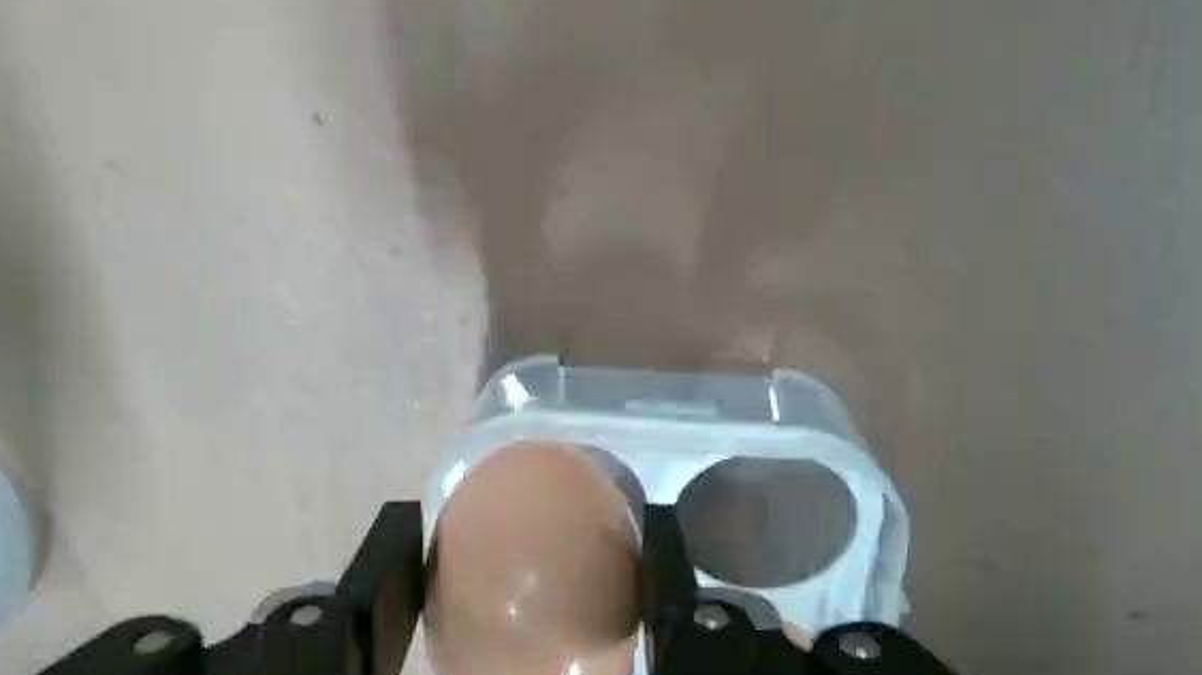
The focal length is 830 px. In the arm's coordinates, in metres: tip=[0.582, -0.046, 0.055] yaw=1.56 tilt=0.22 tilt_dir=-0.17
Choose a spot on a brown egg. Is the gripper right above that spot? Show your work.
Brown egg: at (530, 545)
Where the gripper would land: (534, 543)
Offset right in the image ≈ 0.001 m
Offset up in the image ≈ 0.011 m
Image right, in the arm's axes = (cos(yaw), sin(yaw)) = (cos(1.56), sin(1.56)) = (0.011, 1.000)
Image up, in the arm's axes = (-sin(yaw), cos(yaw)) = (-1.000, 0.011)
Move = offset right * image right + offset up * image up = 0.001 * (0.011, 1.000) + 0.011 * (-1.000, 0.011) = (-0.011, 0.001) m
Target = tip + move = (0.582, -0.046) + (-0.011, 0.001) = (0.571, -0.045) m
Distance to move = sqrt((-0.011)^2 + 0.001^2) = 0.011 m
Lined up (within 0.02 m)? 0.011 < 0.02, so yes
